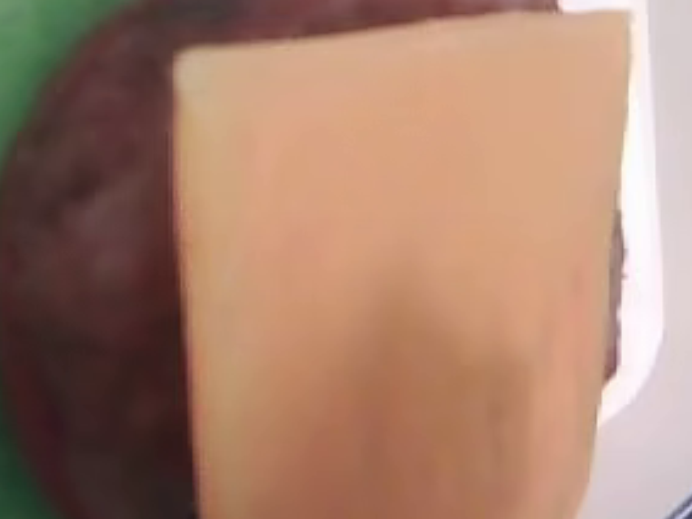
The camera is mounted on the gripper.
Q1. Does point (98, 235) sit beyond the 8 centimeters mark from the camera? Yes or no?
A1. yes

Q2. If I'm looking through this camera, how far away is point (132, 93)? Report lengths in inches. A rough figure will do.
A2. I'd say 5 inches.

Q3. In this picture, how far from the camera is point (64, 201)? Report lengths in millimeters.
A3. It's 115 millimeters away.

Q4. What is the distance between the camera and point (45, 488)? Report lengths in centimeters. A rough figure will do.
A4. 14 centimeters, roughly.

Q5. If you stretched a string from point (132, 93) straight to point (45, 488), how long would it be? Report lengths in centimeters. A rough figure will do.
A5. Looks like 5 centimeters.

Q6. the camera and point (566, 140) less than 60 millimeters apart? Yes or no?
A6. no

